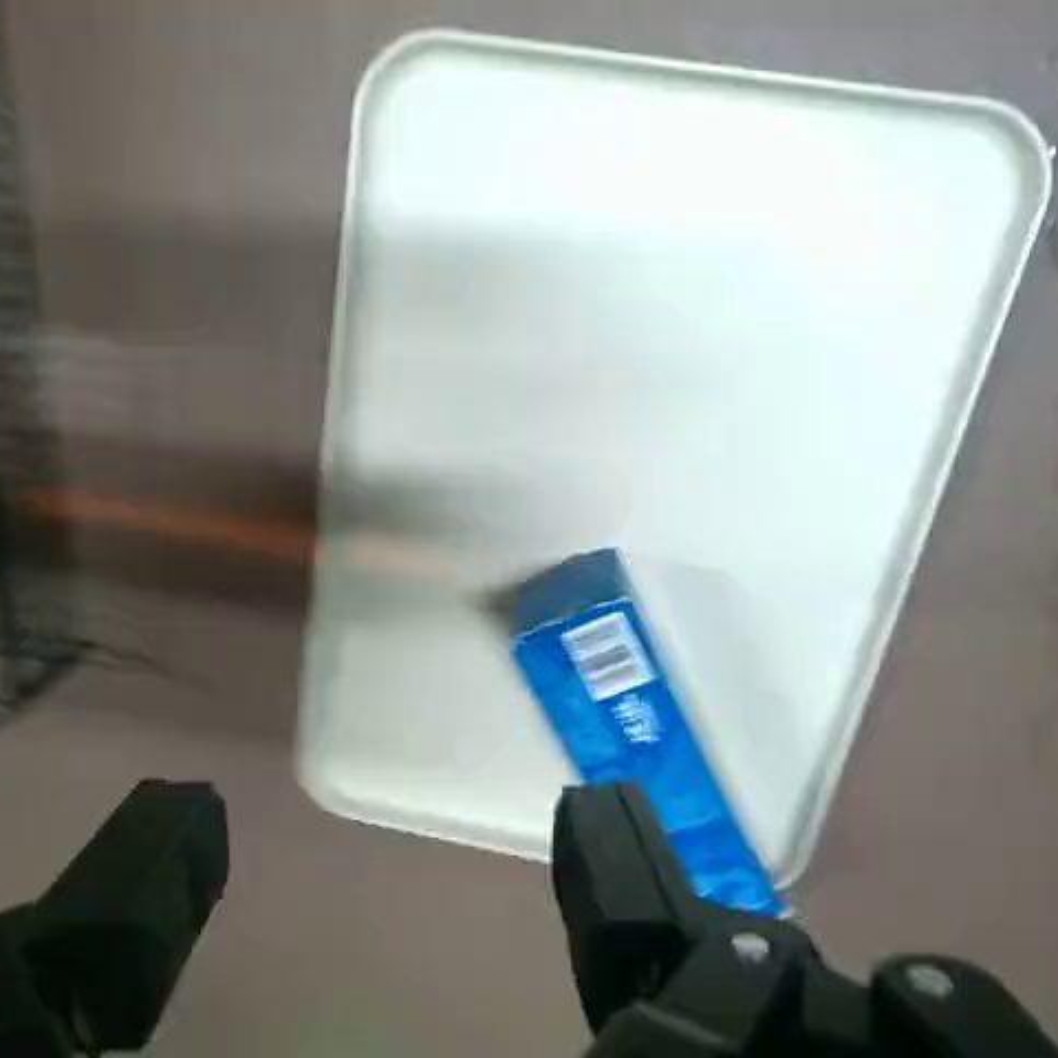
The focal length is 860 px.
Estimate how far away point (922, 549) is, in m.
0.375
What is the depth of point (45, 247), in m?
0.388
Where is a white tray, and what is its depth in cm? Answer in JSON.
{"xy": [671, 314], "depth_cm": 35.7}
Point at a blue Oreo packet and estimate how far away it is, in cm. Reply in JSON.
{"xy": [587, 660], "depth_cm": 35.1}
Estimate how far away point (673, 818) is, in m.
0.372
